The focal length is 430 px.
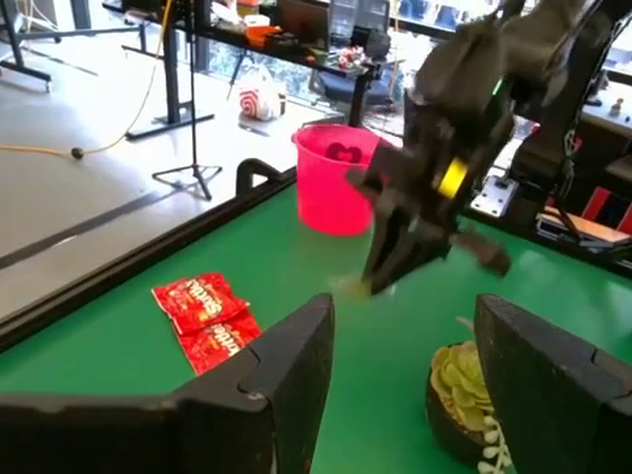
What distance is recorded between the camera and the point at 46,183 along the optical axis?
2.225 metres

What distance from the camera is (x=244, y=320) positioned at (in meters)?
0.439

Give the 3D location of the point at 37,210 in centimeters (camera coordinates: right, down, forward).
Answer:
(-124.8, -12.1, 202.5)

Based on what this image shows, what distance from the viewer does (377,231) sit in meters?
0.391

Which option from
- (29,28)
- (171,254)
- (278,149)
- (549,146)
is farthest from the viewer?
(29,28)

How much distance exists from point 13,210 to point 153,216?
0.574 meters

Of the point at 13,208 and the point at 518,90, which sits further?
the point at 13,208

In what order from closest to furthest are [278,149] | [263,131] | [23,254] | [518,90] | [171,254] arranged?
[518,90] < [171,254] < [23,254] < [278,149] < [263,131]

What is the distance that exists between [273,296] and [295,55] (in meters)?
1.772

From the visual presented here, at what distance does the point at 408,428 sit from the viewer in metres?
0.359

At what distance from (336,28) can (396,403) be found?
7.324 ft

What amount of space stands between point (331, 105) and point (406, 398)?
2.973m

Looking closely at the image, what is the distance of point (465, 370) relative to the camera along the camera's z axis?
32.1 centimetres

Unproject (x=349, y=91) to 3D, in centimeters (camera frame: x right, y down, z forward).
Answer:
(21.1, -89.7, 262.6)

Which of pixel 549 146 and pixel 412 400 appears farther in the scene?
pixel 549 146

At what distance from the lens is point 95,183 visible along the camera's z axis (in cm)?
227.5

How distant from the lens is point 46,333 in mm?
400

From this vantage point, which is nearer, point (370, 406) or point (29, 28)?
point (370, 406)

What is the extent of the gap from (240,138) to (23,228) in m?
1.452

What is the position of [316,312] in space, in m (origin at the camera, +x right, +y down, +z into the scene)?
(0.000, 0.017, 0.094)

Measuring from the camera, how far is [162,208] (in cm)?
217.2

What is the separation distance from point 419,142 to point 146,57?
14.862 ft

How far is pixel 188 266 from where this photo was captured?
0.505 meters
